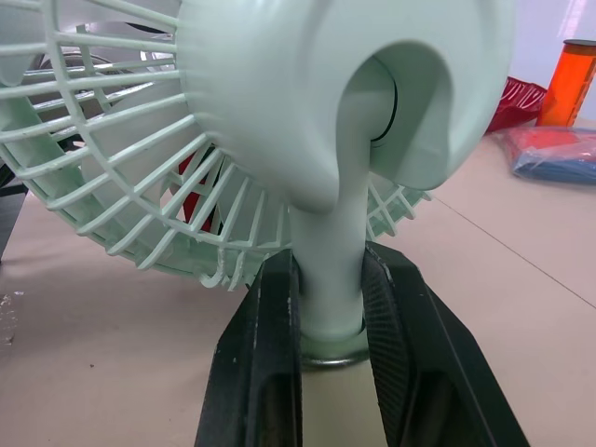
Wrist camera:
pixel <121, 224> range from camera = 8.3 cm
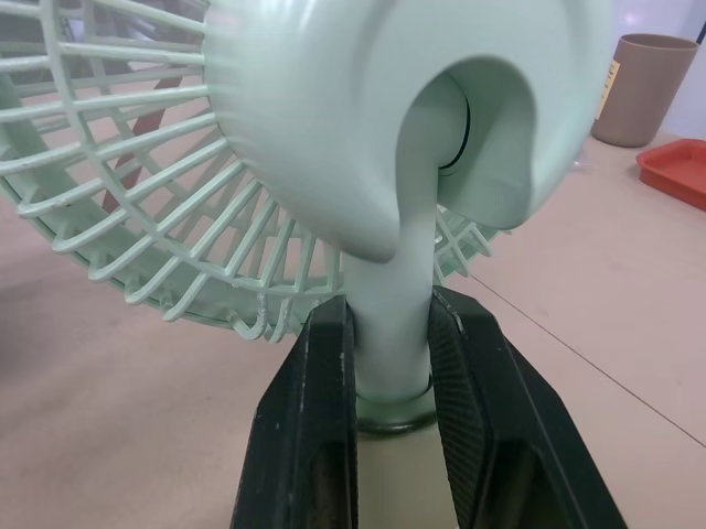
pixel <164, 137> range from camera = 7.4 cm
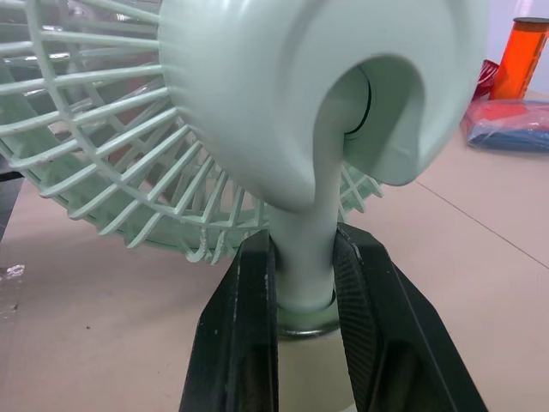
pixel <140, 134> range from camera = 7.2 cm
